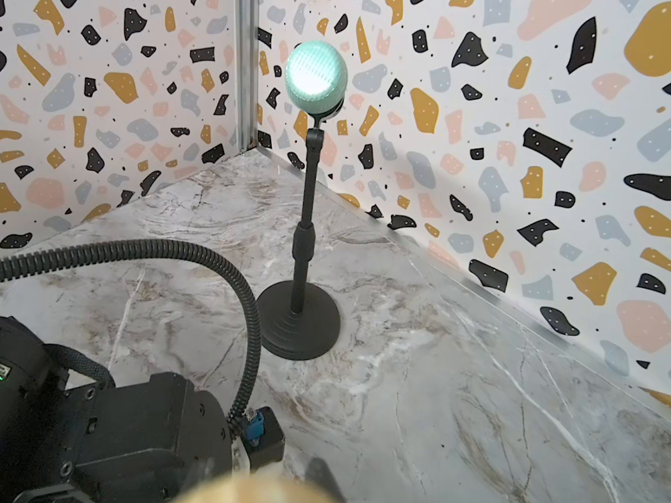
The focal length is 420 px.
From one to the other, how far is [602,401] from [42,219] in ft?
2.688

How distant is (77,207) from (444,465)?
65.7 cm

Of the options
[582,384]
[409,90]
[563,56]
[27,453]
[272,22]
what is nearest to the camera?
[27,453]

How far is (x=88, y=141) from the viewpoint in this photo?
0.636 m

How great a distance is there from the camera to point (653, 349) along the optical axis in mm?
571

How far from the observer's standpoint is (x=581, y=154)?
0.532 m

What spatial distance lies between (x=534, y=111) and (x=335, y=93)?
344 millimetres

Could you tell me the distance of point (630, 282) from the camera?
1.825 ft

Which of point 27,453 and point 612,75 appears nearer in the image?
point 27,453

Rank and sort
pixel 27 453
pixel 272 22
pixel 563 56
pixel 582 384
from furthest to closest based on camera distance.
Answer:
pixel 272 22
pixel 582 384
pixel 563 56
pixel 27 453

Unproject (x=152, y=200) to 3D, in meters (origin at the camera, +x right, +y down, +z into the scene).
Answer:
(-0.319, -0.083, 0.686)

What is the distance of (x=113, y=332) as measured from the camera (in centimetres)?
49.5

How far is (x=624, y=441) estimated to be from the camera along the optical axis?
515mm

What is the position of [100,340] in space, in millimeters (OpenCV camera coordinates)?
(-294, 103, 484)

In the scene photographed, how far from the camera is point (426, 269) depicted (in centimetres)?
66.5

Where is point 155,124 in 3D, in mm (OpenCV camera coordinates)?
(-329, -216, 719)

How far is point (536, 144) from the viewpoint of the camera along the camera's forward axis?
0.556 m

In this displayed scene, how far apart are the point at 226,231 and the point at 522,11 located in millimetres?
461

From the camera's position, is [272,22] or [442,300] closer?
[442,300]

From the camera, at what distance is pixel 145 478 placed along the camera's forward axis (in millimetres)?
197

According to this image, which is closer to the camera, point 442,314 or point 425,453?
point 425,453

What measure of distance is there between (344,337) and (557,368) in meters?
0.254

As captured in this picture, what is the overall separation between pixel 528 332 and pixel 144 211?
0.591m
